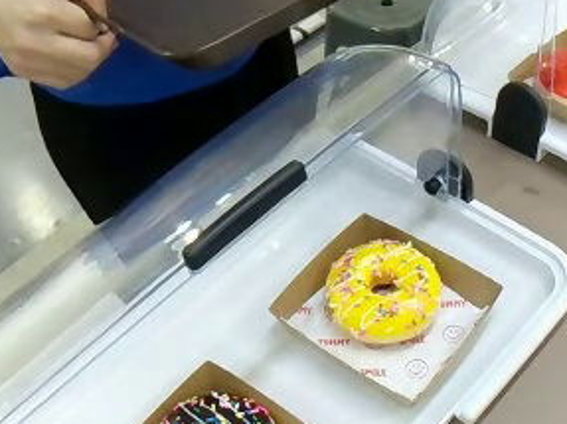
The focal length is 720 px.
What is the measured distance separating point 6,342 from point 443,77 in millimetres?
350

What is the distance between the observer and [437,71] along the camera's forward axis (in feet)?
1.672

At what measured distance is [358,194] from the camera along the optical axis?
2.177 ft

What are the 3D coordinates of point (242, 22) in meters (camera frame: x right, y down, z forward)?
(-0.030, -0.138, 0.508)

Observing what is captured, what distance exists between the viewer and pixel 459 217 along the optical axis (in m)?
0.621

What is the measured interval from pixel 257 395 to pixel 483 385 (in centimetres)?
16.8

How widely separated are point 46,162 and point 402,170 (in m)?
1.799

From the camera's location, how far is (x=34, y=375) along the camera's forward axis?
37.5 cm

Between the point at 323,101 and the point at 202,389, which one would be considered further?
the point at 202,389

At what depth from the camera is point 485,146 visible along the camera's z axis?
0.704 meters

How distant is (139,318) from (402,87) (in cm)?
24.3

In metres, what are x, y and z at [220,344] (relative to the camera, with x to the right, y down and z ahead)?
(-0.052, 0.108, 0.579)

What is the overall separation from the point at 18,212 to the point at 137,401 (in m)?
1.695

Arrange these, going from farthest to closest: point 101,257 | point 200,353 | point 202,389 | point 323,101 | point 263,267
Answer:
point 263,267, point 200,353, point 202,389, point 323,101, point 101,257

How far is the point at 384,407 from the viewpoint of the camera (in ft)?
1.701

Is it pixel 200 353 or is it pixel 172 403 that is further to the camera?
pixel 200 353

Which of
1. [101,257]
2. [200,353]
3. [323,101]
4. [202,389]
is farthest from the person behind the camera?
[200,353]

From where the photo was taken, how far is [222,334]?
0.585m

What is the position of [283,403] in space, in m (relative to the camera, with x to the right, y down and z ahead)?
(0.000, 0.146, 0.533)

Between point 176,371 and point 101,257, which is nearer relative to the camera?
point 101,257

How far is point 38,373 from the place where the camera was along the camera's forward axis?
1.230ft

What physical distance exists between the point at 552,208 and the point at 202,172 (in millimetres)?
355

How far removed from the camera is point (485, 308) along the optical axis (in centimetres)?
55.6
